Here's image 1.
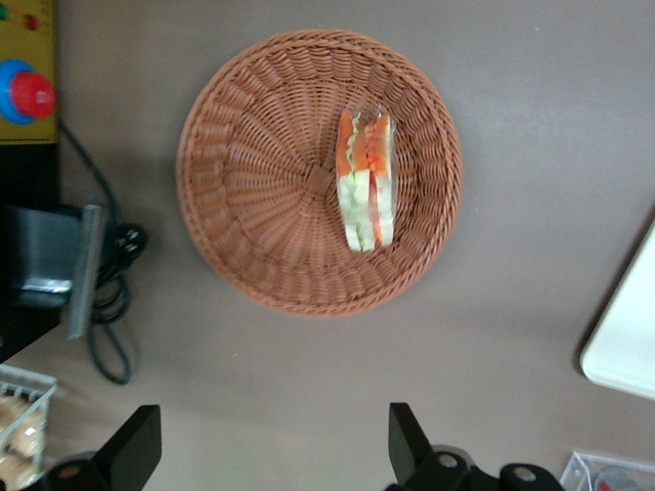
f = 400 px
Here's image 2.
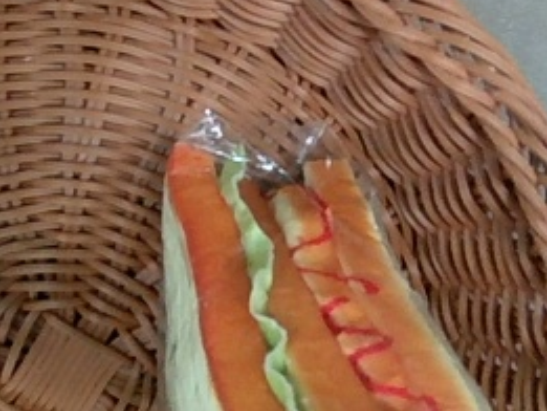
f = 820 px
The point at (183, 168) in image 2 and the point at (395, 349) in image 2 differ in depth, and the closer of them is the point at (395, 349) in image 2.
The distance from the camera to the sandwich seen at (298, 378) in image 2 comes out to 159 mm.
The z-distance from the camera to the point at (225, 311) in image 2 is 174 mm.
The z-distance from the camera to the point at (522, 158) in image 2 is 191 mm.
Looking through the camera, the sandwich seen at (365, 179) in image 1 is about 338 mm away.
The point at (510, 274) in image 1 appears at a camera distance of 484 mm.
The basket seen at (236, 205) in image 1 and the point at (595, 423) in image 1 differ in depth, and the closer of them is the basket seen at (236, 205) in image 1.
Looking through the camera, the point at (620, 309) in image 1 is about 487 mm away.
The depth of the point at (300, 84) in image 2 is 228 mm.
